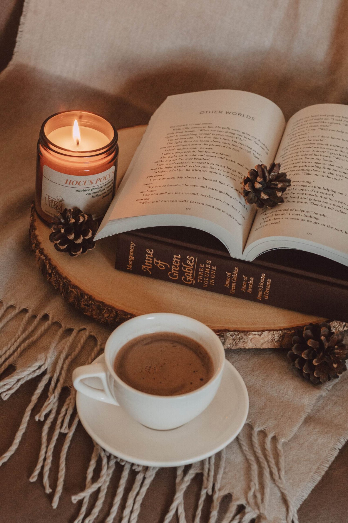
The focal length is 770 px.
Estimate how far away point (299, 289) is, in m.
0.705
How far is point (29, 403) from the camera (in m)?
0.658
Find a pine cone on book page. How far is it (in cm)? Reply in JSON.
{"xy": [265, 185], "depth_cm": 72.0}
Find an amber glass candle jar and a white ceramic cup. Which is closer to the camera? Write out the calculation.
Amber glass candle jar: pixel (76, 164), depth ≈ 72.2 cm
White ceramic cup: pixel (143, 400), depth ≈ 57.6 cm
Depths: 57.6 < 72.2
Closer to the camera: white ceramic cup
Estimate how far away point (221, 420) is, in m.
0.620
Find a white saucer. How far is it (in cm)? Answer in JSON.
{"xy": [173, 440], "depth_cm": 60.9}
